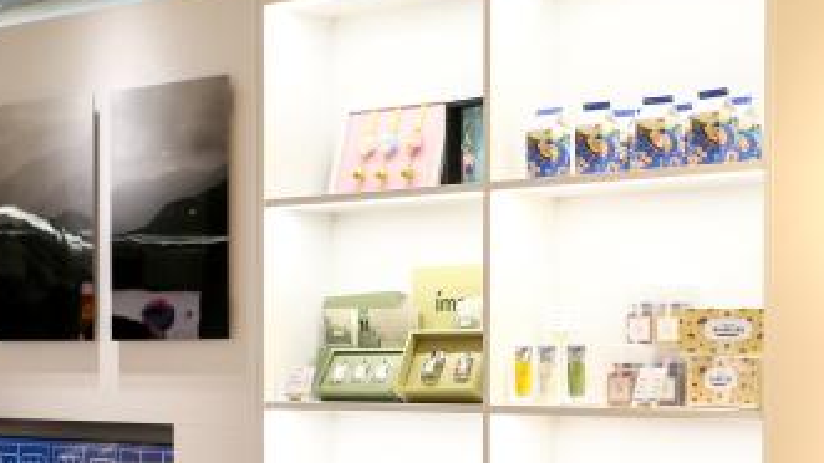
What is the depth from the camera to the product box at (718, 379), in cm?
350.8
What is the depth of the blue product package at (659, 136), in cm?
361.9
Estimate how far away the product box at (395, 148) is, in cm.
413.3
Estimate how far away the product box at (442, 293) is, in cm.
409.4
